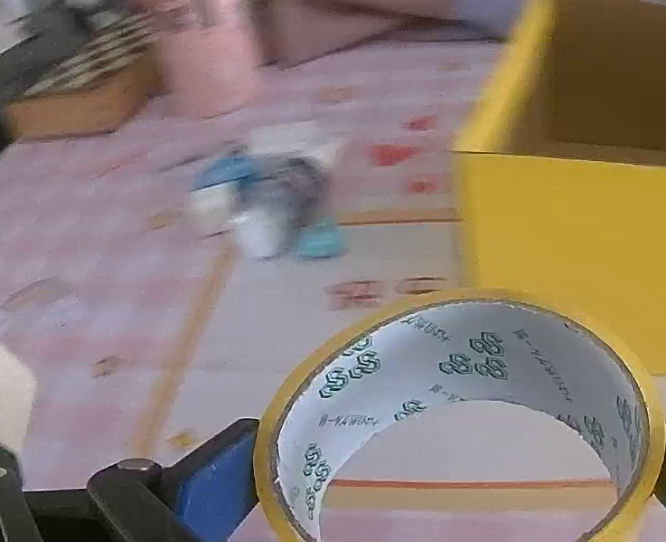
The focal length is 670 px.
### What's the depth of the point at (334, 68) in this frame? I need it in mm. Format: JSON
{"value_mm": 645}

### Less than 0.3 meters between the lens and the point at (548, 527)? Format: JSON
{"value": true}

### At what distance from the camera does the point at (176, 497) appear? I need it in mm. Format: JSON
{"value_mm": 100}

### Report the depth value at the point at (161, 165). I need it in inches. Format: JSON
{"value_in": 22.4}

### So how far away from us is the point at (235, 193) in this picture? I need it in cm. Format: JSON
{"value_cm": 46.1}

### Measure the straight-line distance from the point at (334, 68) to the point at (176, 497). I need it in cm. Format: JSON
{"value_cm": 59.4}

